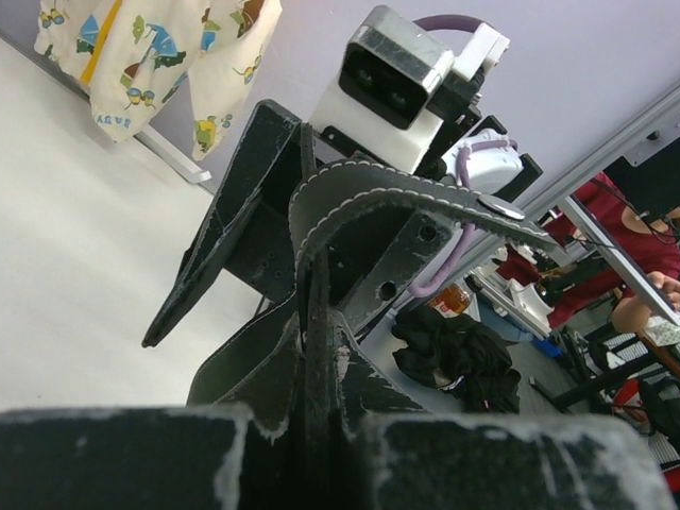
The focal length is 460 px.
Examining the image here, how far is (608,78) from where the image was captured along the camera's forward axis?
72.9 centimetres

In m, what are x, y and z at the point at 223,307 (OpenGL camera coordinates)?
(-0.177, -0.080, -0.690)

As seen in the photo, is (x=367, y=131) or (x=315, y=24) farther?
(x=315, y=24)

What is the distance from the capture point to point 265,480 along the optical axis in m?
0.05

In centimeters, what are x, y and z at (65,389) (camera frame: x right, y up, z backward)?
(-28.7, -14.0, -46.6)

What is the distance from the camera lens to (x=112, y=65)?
648 millimetres

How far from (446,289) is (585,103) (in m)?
0.44

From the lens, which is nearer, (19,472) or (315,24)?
(19,472)

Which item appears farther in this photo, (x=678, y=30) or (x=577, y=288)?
(x=577, y=288)

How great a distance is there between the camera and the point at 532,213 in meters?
0.85

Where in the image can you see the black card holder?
[366,197]

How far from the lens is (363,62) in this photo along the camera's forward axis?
195 mm

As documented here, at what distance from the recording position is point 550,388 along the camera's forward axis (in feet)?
12.26

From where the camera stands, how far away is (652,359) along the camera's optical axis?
3471 mm

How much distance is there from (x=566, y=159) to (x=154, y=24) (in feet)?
2.28

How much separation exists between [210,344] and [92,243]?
0.683 feet

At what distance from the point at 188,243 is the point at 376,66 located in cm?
58.9

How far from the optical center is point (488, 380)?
950 mm
